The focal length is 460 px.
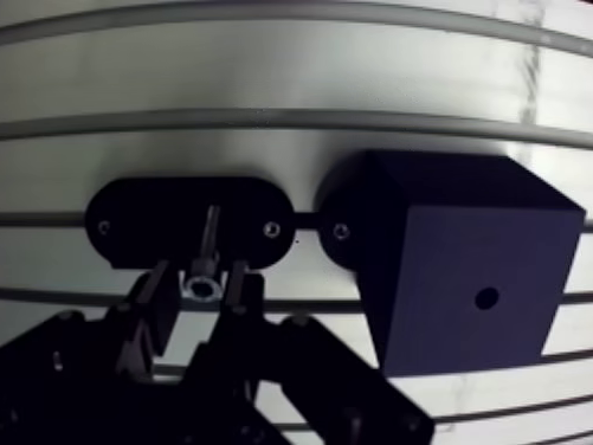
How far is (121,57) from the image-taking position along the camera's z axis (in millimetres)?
186

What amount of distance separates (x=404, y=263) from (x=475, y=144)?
91 millimetres

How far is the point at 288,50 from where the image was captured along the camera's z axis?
188 millimetres

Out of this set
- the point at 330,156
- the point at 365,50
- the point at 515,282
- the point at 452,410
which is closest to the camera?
the point at 515,282

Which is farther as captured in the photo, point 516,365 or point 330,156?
point 330,156

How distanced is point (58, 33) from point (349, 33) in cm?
13.6

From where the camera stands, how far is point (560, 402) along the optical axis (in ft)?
0.96

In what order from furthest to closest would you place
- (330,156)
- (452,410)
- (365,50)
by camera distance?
(452,410) > (330,156) > (365,50)

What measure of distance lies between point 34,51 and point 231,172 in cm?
11.6

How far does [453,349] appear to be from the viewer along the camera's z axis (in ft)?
0.55

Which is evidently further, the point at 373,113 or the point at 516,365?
the point at 373,113

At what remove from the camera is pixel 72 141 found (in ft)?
0.66

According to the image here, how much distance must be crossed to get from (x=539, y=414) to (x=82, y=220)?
1.127ft

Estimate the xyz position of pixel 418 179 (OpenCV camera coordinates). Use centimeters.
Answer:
(4.6, -1.7, 16.9)

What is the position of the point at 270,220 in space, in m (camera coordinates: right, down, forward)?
(-0.012, -0.001, 0.209)

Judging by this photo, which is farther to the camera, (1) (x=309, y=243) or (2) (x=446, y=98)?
(1) (x=309, y=243)

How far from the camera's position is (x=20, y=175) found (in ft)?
0.68

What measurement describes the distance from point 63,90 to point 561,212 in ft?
0.73

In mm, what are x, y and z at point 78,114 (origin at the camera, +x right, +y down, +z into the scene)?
(-104, -52, 195)

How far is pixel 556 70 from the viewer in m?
0.19

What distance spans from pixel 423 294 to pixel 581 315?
177 millimetres

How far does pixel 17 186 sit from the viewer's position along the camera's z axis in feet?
0.68

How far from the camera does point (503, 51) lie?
0.619 feet
